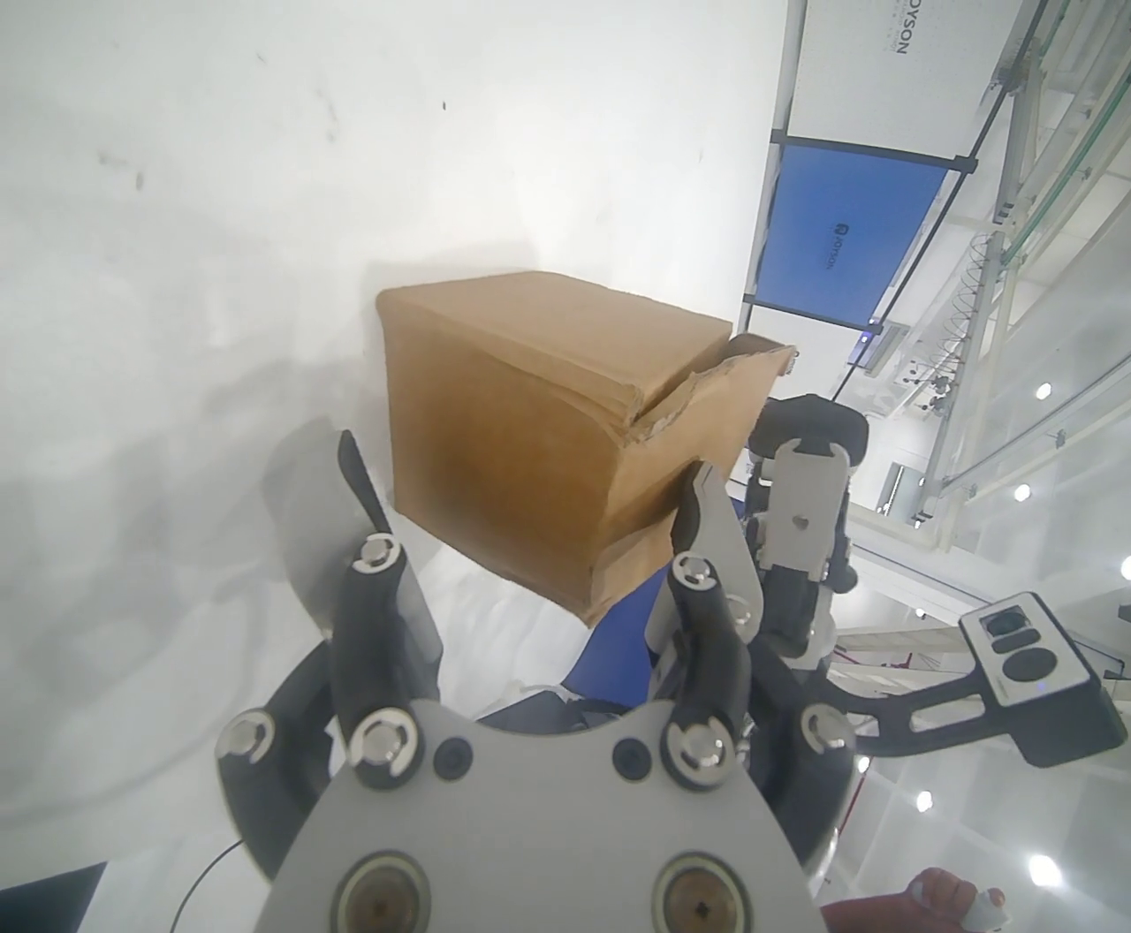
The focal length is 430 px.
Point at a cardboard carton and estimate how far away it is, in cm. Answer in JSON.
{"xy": [551, 409], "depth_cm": 9.9}
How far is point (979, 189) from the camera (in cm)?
382.2
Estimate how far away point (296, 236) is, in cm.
9.1
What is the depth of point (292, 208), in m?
0.088
